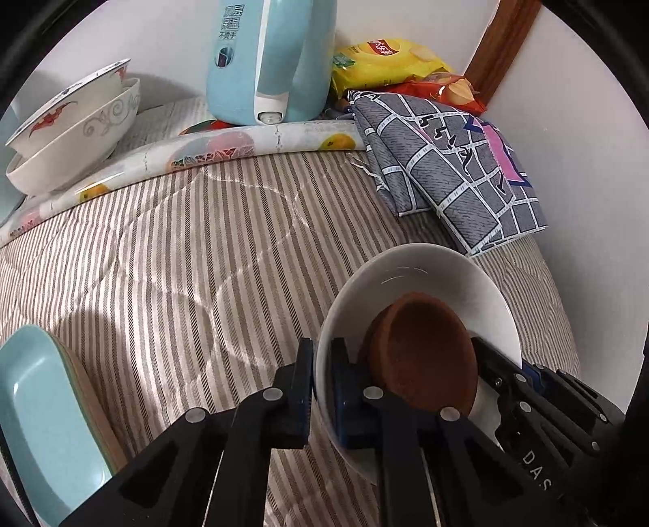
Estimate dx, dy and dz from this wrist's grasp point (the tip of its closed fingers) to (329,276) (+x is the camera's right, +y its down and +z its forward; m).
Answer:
(0.007, -0.039, 0.043)

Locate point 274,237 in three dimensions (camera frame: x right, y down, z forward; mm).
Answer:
(-34, -32, 178)

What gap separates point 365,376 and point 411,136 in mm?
187

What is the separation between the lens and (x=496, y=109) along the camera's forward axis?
0.330m

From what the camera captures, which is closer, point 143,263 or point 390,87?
point 143,263

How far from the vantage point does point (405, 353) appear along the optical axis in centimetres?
11.7

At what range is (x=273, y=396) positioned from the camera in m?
0.075

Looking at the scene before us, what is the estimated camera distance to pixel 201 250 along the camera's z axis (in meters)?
0.162

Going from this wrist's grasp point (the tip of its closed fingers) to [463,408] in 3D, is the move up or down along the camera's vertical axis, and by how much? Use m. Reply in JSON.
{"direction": "down", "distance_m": 0.031}

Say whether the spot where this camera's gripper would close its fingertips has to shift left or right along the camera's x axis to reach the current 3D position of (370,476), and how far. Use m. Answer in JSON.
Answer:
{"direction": "right", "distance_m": 0.020}

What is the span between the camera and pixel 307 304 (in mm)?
161

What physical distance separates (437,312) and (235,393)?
122 mm

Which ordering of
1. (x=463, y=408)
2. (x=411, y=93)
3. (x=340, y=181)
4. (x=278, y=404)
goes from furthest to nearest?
(x=411, y=93) → (x=340, y=181) → (x=463, y=408) → (x=278, y=404)

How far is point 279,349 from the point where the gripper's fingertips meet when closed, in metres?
0.029

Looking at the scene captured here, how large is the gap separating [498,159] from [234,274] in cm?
33.0

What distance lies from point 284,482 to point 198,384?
0.257ft

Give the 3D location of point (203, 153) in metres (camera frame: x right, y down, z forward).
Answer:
(-0.101, -0.111, 0.178)

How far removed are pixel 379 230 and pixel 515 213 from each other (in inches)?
8.47

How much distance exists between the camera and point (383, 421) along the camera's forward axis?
2.47 inches

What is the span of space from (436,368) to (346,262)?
0.318 feet

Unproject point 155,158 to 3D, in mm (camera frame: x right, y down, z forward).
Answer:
(-145, -108, 163)

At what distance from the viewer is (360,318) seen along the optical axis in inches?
4.80

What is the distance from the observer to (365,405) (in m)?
0.073

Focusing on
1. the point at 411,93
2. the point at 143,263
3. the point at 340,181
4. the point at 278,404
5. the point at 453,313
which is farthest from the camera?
the point at 411,93

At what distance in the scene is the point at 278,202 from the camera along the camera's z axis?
0.630ft

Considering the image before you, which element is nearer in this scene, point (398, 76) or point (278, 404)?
point (278, 404)

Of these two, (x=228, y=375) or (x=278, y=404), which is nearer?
(x=278, y=404)
